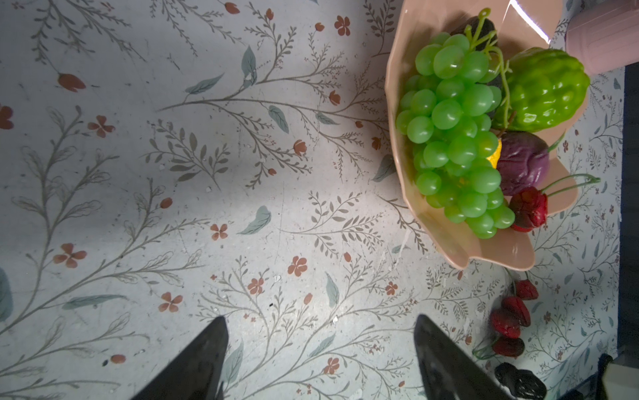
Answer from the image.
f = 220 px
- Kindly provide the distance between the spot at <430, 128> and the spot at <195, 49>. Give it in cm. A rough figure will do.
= 17
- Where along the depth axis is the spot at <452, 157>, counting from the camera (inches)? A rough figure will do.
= 6
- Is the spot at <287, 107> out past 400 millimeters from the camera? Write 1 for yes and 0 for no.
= 0
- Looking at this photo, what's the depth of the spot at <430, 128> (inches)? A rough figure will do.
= 6
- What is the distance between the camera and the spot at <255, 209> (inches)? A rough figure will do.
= 7
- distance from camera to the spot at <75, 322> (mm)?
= 138
